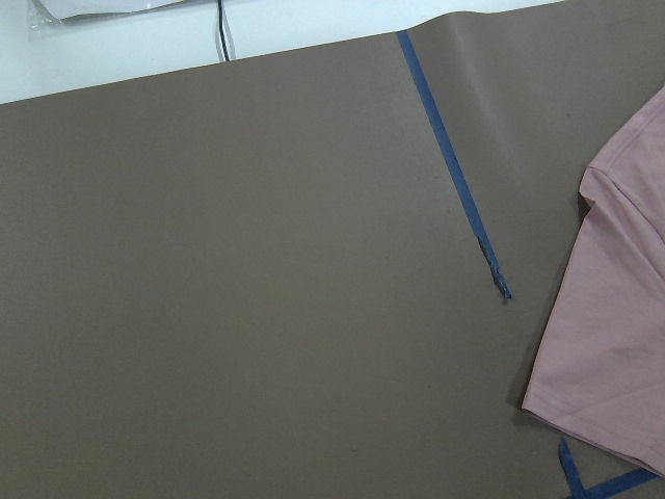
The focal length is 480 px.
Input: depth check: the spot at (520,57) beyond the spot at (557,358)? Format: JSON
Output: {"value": true}
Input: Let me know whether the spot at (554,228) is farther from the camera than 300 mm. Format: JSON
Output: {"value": true}
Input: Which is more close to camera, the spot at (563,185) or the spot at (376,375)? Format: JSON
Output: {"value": "spot at (376,375)"}
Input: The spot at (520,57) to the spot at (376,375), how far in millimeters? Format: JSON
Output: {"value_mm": 312}
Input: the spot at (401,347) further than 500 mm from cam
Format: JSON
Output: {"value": false}
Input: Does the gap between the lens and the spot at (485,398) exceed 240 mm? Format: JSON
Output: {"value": true}
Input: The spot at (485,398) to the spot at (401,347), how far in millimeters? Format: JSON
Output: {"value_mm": 71}
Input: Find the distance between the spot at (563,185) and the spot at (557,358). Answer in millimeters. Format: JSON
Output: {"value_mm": 145}
